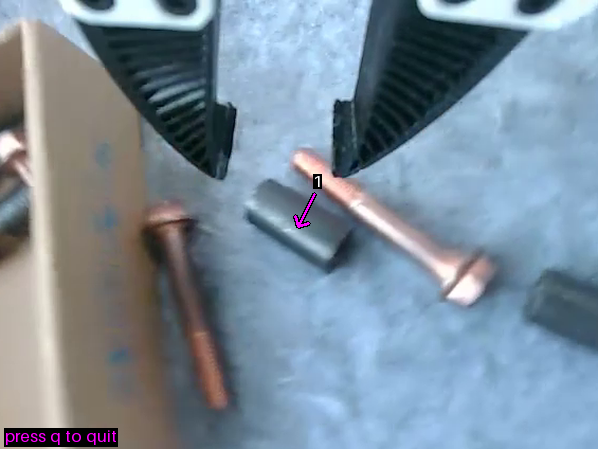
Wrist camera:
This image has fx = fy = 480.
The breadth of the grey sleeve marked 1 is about 1.7 centimeters.
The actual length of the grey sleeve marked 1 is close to 3.5 centimeters.
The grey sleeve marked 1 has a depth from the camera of 14.8 centimeters.
